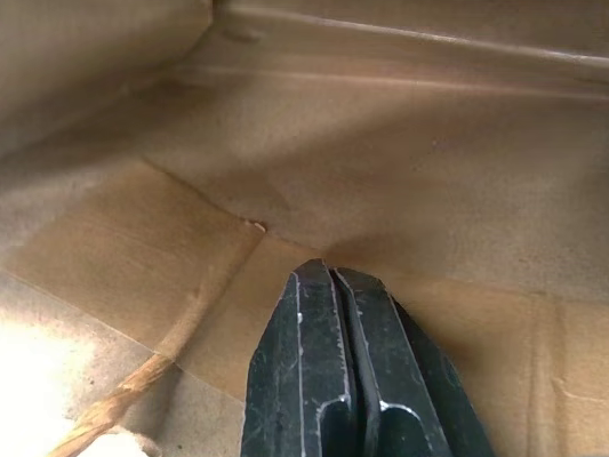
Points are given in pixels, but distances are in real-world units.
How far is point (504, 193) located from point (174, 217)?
0.268 feet

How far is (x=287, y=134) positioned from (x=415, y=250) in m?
0.05

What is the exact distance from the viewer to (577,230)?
0.10 m

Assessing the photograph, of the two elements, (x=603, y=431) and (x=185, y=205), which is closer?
(x=603, y=431)

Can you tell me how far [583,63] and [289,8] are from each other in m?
0.07

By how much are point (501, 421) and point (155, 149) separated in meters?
0.10

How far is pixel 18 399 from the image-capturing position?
92 millimetres

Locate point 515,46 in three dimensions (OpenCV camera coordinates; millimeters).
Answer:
(50, -43, 106)

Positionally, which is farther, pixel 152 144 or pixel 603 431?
pixel 152 144

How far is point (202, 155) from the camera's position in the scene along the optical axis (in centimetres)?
12.3

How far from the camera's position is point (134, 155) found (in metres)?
0.12

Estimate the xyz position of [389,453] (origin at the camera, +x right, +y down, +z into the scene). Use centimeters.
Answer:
(1.1, 3.0, 6.0)

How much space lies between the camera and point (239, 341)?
0.10 metres

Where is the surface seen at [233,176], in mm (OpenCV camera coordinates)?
(-19, -14, 121)

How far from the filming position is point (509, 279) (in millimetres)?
100

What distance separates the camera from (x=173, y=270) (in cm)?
10.8

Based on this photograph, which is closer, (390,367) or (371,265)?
(390,367)

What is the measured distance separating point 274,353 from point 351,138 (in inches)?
2.64

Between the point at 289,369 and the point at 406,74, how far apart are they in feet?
0.28

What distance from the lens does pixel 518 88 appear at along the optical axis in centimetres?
11.0

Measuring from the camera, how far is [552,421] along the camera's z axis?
3.30 inches
